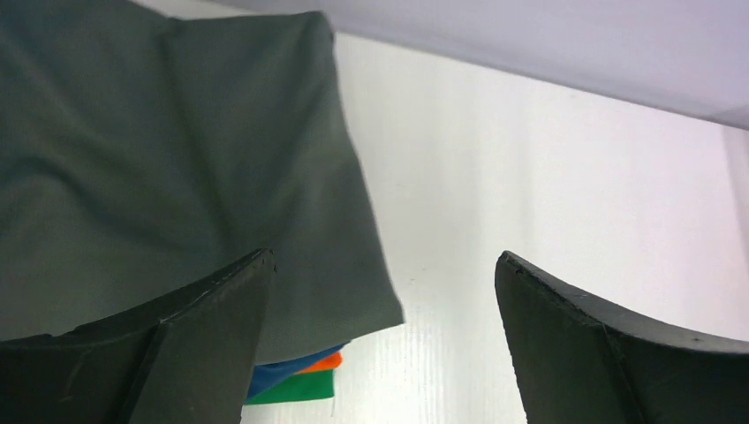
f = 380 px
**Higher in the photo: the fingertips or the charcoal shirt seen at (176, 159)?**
the charcoal shirt seen at (176, 159)

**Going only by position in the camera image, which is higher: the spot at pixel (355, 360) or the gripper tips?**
the gripper tips

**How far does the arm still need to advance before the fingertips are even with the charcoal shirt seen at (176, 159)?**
approximately 6.9cm

